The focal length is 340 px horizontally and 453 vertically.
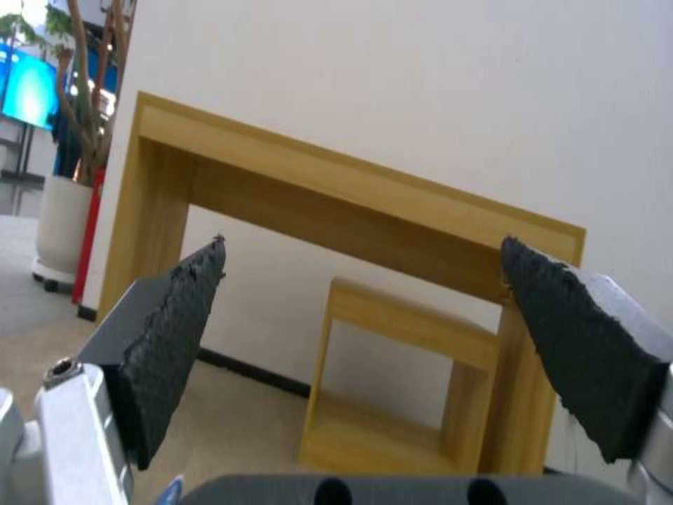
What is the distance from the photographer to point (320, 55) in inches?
63.80

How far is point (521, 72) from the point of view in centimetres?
157.6

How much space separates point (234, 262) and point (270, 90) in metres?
0.645

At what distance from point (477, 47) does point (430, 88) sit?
0.263 metres

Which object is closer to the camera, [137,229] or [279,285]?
[137,229]

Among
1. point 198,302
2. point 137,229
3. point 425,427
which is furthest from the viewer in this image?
point 425,427

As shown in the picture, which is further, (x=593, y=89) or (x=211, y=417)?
(x=593, y=89)

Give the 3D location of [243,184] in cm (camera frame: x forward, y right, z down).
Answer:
(132.1, -36.3, -20.0)

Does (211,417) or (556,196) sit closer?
(211,417)

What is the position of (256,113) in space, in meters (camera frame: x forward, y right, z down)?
(1.633, -0.389, -0.506)

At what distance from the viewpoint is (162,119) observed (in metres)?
1.008

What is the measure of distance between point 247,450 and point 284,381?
500mm

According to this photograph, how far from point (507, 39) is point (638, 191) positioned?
79.5 cm

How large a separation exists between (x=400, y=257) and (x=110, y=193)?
141.8 centimetres

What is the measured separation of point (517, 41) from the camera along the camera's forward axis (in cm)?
157.7

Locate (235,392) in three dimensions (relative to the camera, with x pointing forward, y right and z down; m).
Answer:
(1.463, -0.439, 0.449)

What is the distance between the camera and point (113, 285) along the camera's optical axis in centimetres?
103.4

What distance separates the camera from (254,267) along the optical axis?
1.650 metres

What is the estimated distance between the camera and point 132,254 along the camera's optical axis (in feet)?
3.568

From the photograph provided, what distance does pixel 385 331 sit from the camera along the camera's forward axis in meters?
1.119

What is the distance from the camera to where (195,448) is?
3.471 feet

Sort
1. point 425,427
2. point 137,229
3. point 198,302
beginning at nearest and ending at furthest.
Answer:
1. point 198,302
2. point 137,229
3. point 425,427

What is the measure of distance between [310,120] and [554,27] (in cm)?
118.5
